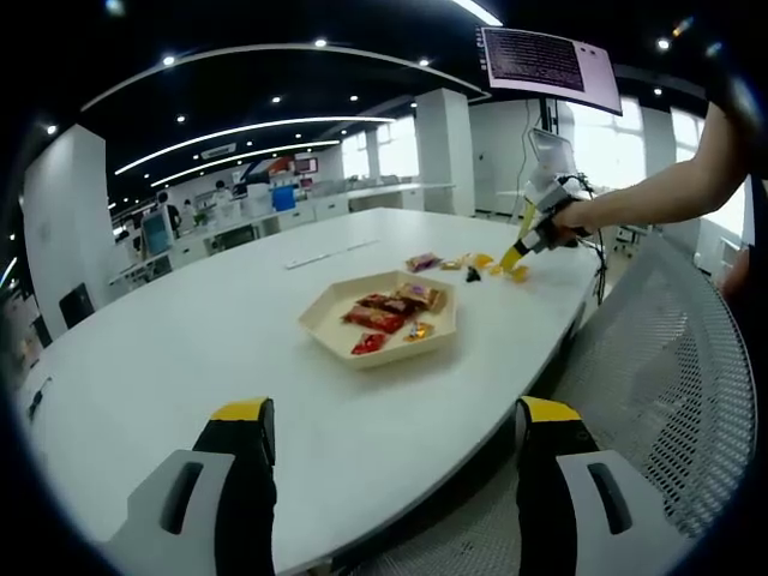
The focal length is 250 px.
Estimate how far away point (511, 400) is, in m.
0.208
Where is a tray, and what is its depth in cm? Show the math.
Position in the image: (321, 318)
Endpoints: (310, 334), (455, 303)
Apparent size = sqrt((455 - 310)^2 + (334 - 303)^2) = 148 px
True size: about 20.4 cm
Distance from the camera = focal length * true size / apparent size = 250 * 20.4 / 148 = 34.5 cm
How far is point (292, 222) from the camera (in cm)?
231.4
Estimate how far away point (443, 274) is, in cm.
48.5
